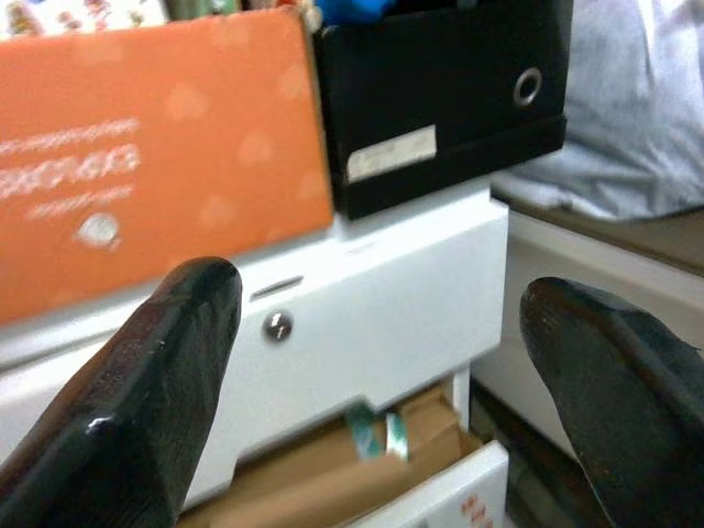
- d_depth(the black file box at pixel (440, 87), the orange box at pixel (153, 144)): 4.3 cm
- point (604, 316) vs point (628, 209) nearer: Point (604, 316)
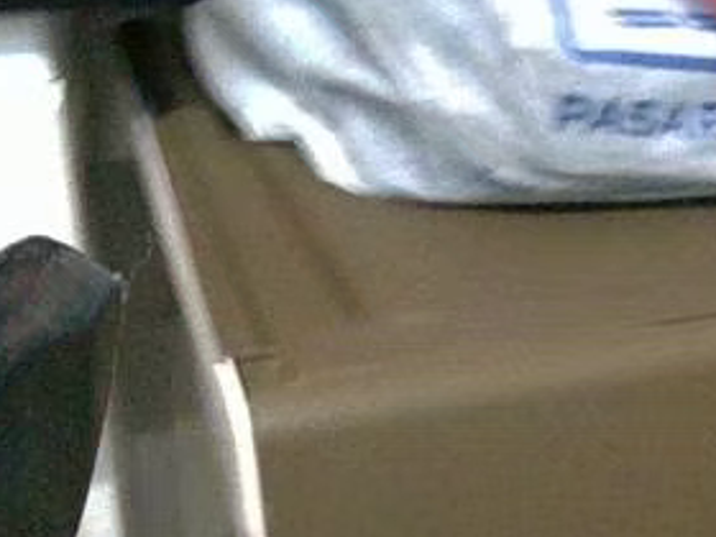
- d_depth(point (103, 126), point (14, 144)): 6.9 cm
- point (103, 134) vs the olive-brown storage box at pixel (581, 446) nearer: The olive-brown storage box at pixel (581, 446)
